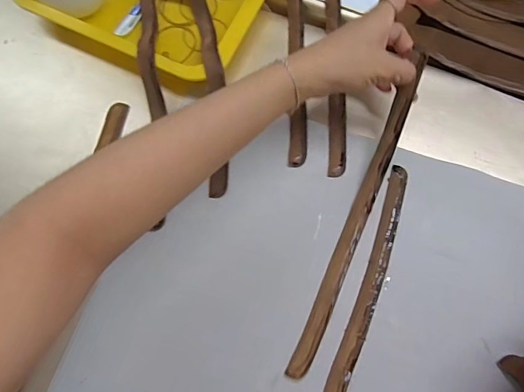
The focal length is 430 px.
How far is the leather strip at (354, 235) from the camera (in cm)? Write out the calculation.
Edge pixels: (422, 54), (294, 380)
Physical size ≈ 32.2 cm
Size in pixels = √((422 − 294)² + (380 − 54)²) = 350 px
Distance = focal length × physical size / size in pixels = 430 × 32.2 / 350 = 39.6 cm
